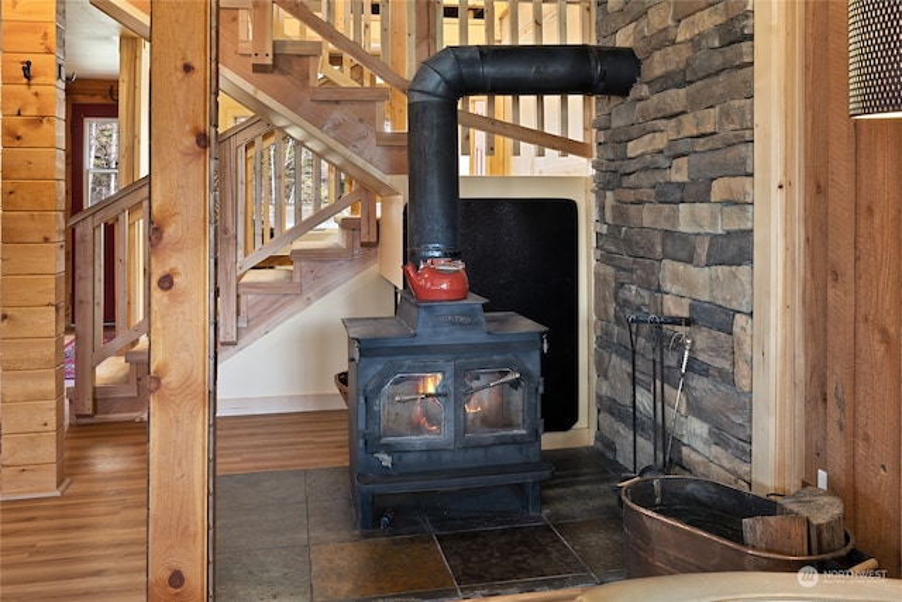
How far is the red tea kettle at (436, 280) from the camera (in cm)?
325.4
